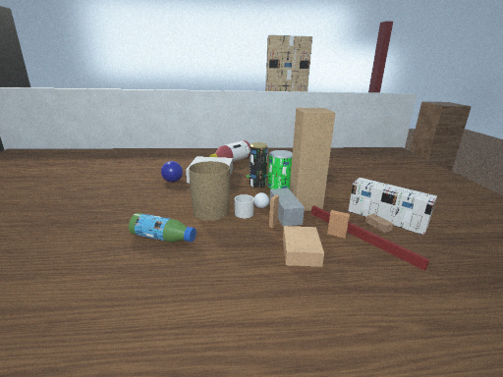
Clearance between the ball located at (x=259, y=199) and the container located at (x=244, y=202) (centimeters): 1.2
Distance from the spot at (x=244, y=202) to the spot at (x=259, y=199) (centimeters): 5.8
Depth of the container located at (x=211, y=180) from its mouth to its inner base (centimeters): 11.5
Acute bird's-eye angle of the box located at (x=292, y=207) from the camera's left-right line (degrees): 78
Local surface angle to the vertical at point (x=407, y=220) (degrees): 0
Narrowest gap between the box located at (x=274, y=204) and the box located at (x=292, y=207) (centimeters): 0.8
